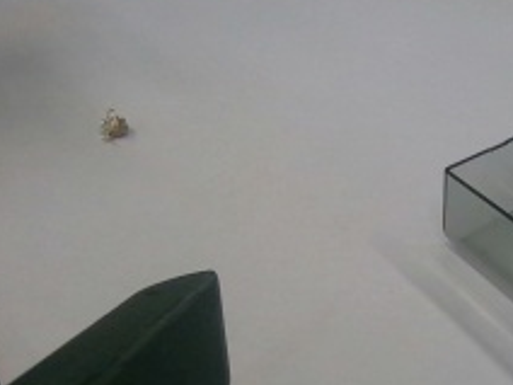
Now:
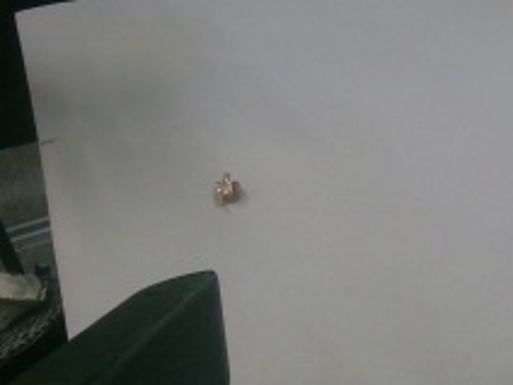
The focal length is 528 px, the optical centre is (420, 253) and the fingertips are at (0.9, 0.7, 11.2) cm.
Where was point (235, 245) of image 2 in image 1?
[124, 171]
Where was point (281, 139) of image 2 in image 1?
[165, 84]
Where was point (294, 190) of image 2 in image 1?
[178, 122]
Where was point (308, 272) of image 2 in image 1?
[195, 183]
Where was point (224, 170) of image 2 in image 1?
[108, 109]
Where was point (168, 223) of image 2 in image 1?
[55, 159]
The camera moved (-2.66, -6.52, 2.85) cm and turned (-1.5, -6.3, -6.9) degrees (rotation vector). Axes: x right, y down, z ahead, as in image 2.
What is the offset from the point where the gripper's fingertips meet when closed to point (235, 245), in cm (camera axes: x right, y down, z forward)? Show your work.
In image 1: (124, 171)
Lens distortion: small
Corrected for the turn = (124, 171) rotated by (1.5, 6.3, 6.9) degrees = (207, 131)
Disparity in y = 131 - 245 = -114 px
Pixels from centre = 131 - 253 = -122 px
Depth = (focal length · move down - pixels from centre · move ahead) / disparity = (528 · (-6.52) - (-122) · 2.85) / (-114) = (-3442.56 - (-347.7)) / (-114) = -3094.86 / (-114) = 27.1 cm
Right of the camera = (x - centre x) · depth / focal length = (235 - 420) · 27.1 / 528 = -9.5 cm
Down from the camera = (y - centre y) · depth / focal length = (245 - 253) · 27.1 / 528 = -0.4 cm
From the fingertips = (right, down, depth) - fingertips = (-9.5, -0.4, 27.1) - (0.9, 0.7, 11.2) = (-10.4, -1.1, 15.9) cm
Between the fingers? no
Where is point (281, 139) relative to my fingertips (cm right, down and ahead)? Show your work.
In image 1: (165, 84)
Lens distortion: small
Corrected for the turn = (165, 84) rotated by (1.5, 6.3, 6.9) degrees = (253, 51)
Disparity in y = 51 - 139 = -88 px
Pixels from centre = 51 - 253 = -202 px
Depth = (focal length · move down - pixels from centre · move ahead) / disparity = (528 · (-6.52) - (-202) · 2.85) / (-88) = (-3442.56 - (-575.7)) / (-88) = -2866.86 / (-88) = 32.6 cm
Right of the camera = (x - centre x) · depth / focal length = (281 - 420) · 32.6 / 528 = -8.6 cm
Down from the camera = (y - centre y) · depth / focal length = (139 - 253) · 32.6 / 528 = -7.0 cm
From the fingertips = (right, down, depth) - fingertips = (-8.6, -7.0, 32.6) - (0.9, 0.7, 11.2) = (-9.5, -7.7, 21.4) cm
Between the fingers? no
